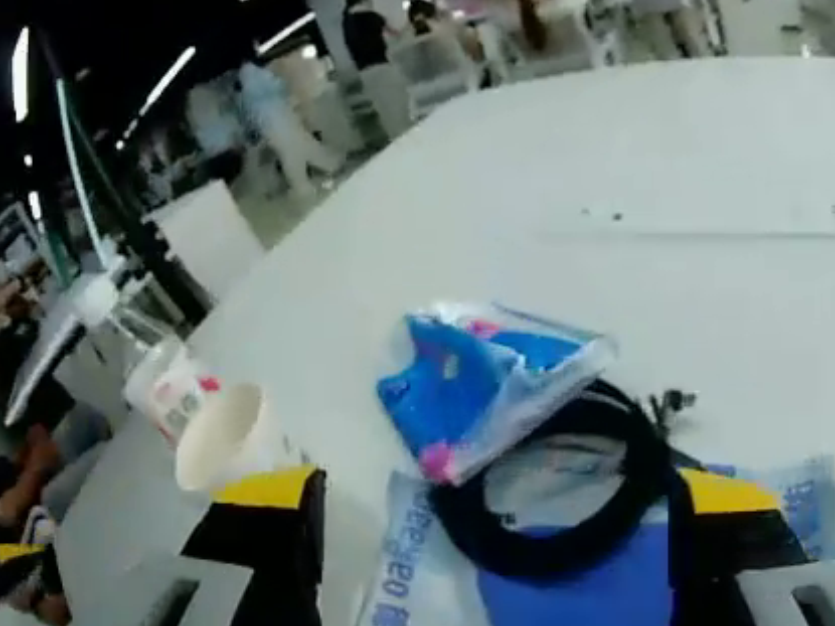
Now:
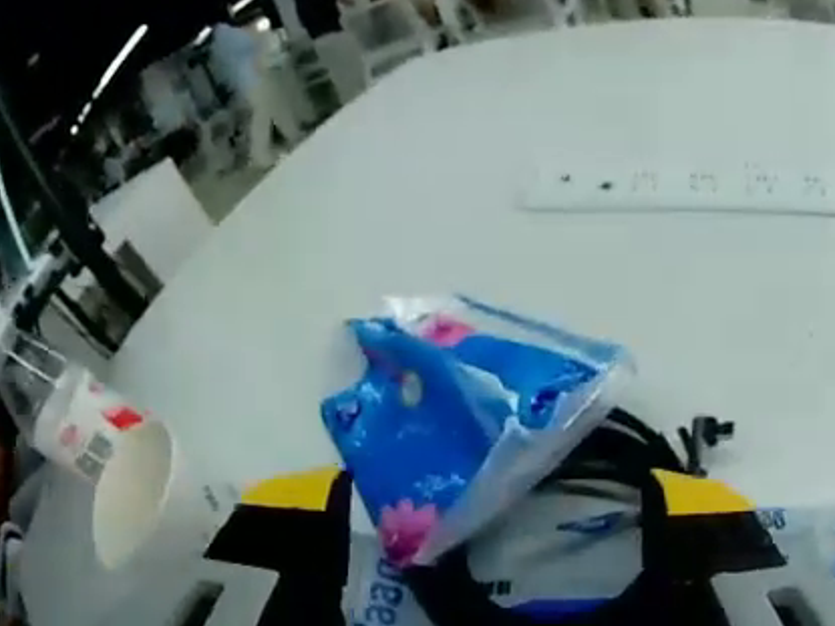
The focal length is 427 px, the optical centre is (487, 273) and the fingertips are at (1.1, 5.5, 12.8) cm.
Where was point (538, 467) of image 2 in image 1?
[538, 412]
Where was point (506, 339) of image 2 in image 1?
[526, 332]
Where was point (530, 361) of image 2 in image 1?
[543, 347]
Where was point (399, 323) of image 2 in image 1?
[444, 320]
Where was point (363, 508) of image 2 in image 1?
[407, 453]
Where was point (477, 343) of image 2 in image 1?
[504, 336]
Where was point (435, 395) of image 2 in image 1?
[469, 365]
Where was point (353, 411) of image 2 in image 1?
[403, 387]
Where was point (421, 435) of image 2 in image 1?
[457, 398]
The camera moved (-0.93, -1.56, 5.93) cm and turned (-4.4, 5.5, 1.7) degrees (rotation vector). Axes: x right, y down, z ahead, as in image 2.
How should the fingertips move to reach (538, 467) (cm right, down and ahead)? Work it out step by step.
In image 1: (538, 412)
Lens distortion: too large to triangulate
Estimated depth: about 12.6 cm
Right of the camera: about 1.6 cm
Down from the camera: about 6.2 cm
Offset = (right, down, depth) - fingertips = (1.6, 6.2, 12.6) - (1.1, 5.5, 12.8) = (0.5, 0.7, -0.2) cm
Between the fingers? yes
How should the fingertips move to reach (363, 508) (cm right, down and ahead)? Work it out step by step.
In image 1: (407, 453)
Lens distortion: too large to triangulate
Estimated depth: about 16.7 cm
Right of the camera: about -5.7 cm
Down from the camera: about 10.7 cm
Offset = (right, down, depth) - fingertips = (-5.7, 10.7, 16.7) - (1.1, 5.5, 12.8) = (-6.8, 5.2, 3.9) cm
Between the fingers? no
